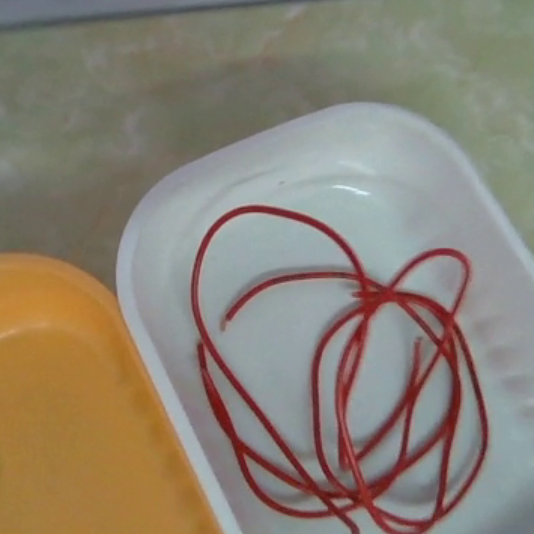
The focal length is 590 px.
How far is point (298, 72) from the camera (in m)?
0.340
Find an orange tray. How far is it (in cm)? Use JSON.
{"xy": [15, 337], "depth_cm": 26.4}
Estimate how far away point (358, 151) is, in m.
0.284
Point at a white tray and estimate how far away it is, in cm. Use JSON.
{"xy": [367, 167], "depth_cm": 29.5}
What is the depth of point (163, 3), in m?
0.347
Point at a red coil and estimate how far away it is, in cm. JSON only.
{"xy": [340, 498], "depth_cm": 26.6}
